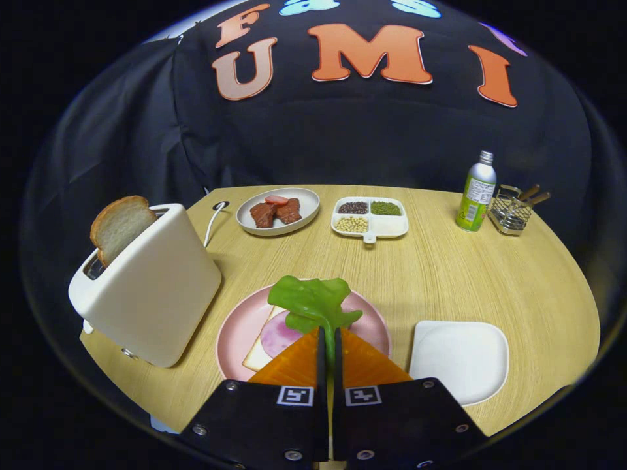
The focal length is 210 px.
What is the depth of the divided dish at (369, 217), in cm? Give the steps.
Physical span: about 16.0 cm
Opposite edges: (331, 220), (408, 220)
Span in pixels = 408 - 331 = 77 px
Depth = focal length * physical span / span in pixels = 210 * 16.0 / 77 = 43.6 cm
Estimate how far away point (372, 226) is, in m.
0.407
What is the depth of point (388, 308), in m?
0.267
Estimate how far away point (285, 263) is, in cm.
35.3
